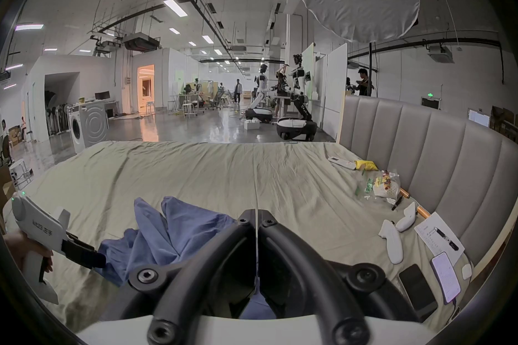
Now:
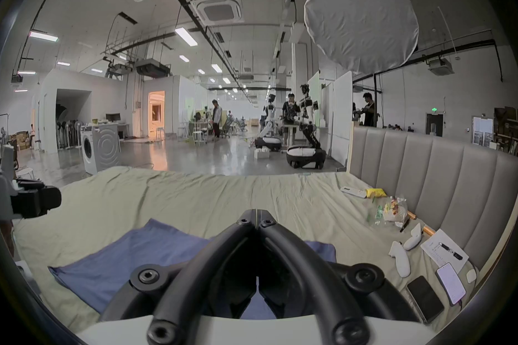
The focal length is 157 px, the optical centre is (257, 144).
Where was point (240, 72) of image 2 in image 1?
[232, 43]
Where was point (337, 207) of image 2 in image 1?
[323, 177]
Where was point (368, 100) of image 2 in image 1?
[363, 76]
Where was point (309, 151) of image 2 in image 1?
[299, 122]
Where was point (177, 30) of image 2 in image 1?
[166, 2]
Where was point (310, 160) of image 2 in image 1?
[301, 131]
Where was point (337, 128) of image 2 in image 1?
[329, 101]
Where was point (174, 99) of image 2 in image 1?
[164, 72]
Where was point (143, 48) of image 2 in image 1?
[131, 22]
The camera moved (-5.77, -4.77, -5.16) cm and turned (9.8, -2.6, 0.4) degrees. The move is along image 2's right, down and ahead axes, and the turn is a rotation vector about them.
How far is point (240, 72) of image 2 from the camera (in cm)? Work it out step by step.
Match in image 1: (232, 43)
Lens distortion: too large to triangulate
Depth ≈ 779.2 cm
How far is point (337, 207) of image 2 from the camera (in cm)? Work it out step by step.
Match in image 1: (323, 177)
Lens distortion: too large to triangulate
Depth ≈ 60.0 cm
